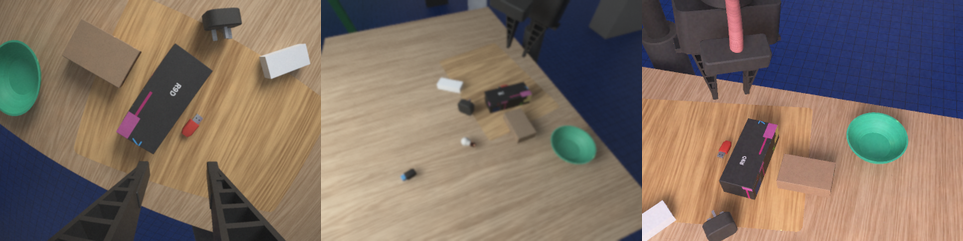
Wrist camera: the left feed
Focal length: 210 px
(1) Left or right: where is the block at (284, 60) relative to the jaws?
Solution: Aligning the TCP with the block at (284, 60) requires a shift to the right.
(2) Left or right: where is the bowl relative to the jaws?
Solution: Aligning the TCP with the bowl requires a shift to the left.
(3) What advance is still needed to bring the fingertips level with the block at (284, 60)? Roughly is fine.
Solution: Along where the gripper points, the separation between its tips and the block at (284, 60) is 18 cm.
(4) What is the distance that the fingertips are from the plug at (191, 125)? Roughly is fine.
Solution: Distance from the fingertips to the plug at (191, 125): 17 cm.
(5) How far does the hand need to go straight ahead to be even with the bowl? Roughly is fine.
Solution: The axial distance from the jaws to the bowl is 13 cm.
